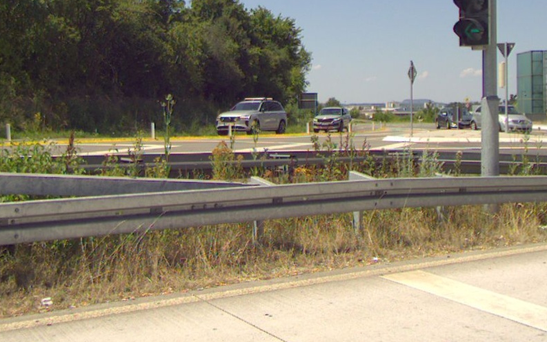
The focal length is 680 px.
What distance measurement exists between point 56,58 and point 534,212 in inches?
1073

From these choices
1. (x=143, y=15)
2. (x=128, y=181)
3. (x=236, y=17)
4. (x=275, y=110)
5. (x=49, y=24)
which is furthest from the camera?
(x=236, y=17)

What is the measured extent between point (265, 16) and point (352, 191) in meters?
57.0

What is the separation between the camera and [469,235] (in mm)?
7874

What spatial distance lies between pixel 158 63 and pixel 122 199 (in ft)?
114

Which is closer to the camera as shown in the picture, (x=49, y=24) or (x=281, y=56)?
(x=49, y=24)

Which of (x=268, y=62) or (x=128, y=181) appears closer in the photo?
(x=128, y=181)

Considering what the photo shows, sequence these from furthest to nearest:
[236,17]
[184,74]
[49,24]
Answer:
1. [236,17]
2. [184,74]
3. [49,24]

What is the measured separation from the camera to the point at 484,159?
30.9ft

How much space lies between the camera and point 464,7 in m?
9.03

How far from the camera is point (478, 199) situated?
9388 mm

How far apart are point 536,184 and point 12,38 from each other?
2511 cm

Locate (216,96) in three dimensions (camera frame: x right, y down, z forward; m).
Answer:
(-4.34, -5.31, 50.42)

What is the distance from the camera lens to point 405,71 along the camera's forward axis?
25.9 meters

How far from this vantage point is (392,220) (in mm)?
7734

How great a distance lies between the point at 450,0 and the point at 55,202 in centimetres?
607

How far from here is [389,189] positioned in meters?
7.46

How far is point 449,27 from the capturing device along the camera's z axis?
8952 millimetres

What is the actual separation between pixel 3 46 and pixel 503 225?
2479 centimetres

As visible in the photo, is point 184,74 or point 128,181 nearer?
point 128,181

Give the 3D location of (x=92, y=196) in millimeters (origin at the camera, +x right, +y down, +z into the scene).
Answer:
(-1447, 197, 5319)

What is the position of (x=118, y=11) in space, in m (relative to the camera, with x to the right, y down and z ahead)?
(-7.63, -7.52, 32.23)

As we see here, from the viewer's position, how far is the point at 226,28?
5020cm
